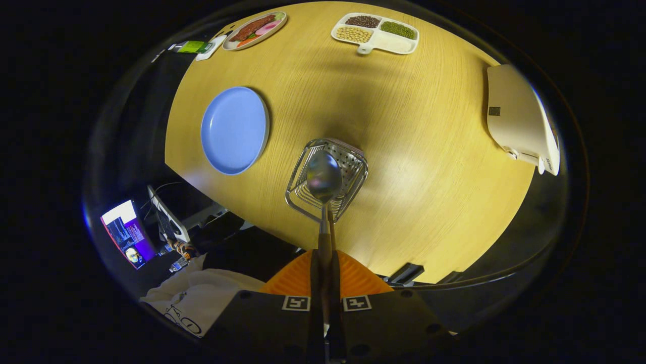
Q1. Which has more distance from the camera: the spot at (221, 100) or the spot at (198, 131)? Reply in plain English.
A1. The spot at (198, 131) is farther.

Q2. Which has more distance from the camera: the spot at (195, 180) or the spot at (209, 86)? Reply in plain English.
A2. The spot at (195, 180) is farther.

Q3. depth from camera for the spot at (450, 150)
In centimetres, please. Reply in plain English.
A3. Around 21.5cm.

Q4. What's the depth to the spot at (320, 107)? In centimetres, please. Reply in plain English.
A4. I'd estimate 25.0cm.

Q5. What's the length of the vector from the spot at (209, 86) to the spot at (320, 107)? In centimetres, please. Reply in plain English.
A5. They're about 35.8cm apart.

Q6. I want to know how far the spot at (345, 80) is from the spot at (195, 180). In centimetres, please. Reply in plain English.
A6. Roughly 52.1cm.

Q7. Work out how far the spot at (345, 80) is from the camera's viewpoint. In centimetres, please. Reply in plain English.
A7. Roughly 22.1cm from the viewpoint.

